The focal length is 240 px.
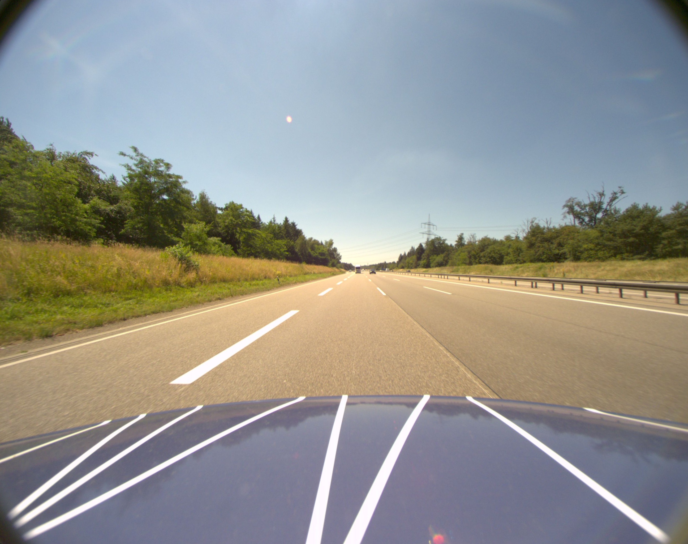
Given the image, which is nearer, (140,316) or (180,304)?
(140,316)

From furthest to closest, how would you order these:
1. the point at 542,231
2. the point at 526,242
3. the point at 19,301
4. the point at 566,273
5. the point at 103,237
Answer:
the point at 526,242 → the point at 542,231 → the point at 566,273 → the point at 103,237 → the point at 19,301

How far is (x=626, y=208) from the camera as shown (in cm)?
4938

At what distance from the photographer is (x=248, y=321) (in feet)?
27.1

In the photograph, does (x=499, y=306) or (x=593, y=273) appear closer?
(x=499, y=306)

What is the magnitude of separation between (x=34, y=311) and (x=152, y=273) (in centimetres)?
522

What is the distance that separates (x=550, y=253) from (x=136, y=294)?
256ft

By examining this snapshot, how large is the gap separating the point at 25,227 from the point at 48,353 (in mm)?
25808

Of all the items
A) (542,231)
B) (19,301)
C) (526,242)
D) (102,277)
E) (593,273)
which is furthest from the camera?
(526,242)

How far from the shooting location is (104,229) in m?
25.6

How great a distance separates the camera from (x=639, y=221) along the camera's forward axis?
4642cm

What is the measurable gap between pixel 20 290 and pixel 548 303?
62.2 feet

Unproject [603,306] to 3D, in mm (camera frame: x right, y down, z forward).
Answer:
(9882, 1229, 9263)

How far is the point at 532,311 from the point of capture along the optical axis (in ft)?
28.1

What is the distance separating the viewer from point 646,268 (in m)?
29.4

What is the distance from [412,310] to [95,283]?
1224cm

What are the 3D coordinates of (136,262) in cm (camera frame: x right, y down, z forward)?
(-1072, -62, 1238)

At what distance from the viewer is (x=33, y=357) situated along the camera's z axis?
16.7 ft

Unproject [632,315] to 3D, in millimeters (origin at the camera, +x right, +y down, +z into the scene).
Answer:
(8993, 1277, 7566)

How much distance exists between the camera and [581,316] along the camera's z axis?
771cm

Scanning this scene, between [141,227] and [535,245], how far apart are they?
84.6 meters

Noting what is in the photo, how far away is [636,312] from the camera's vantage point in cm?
814

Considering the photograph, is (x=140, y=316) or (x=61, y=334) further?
(x=140, y=316)
